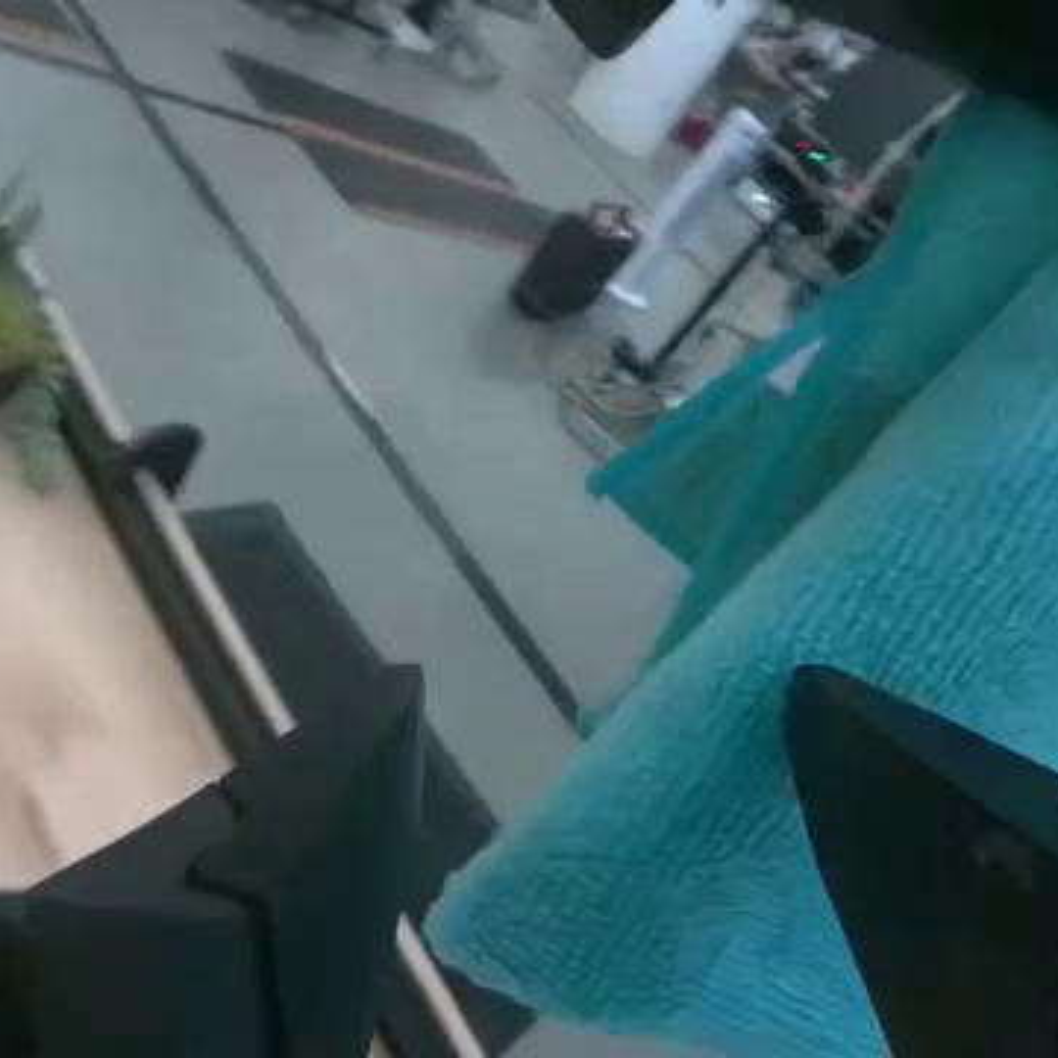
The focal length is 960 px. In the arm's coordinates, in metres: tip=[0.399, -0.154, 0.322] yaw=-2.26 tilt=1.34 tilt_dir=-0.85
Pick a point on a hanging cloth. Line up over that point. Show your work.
Hanging cloth: at (956, 559)
Going straight down, the gripper lands: below the picture
Gap right in the picture ~ 0.024 m
Gap up in the picture ~ 0.008 m
Picture right, in the arm's axes = (cos(yaw), sin(yaw)) = (cos(-2.26), sin(-2.26)) = (-0.636, -0.772)
Picture up, in the arm's axes = (-sin(yaw), cos(yaw)) = (0.772, -0.636)
Move = gap right * picture right + gap up * picture up = 0.024 * (-0.636, -0.772) + 0.008 * (0.772, -0.636) = (-0.009, -0.024) m
New position = tip + move = (0.399, -0.154) + (-0.009, -0.024) = (0.390, -0.178) m
Distance to move = sqrt((-0.009)**2 + (-0.024)**2) = 0.026 m
Lined up to begin with (within 0.02 m)? 0.026 >= 0.02, so no
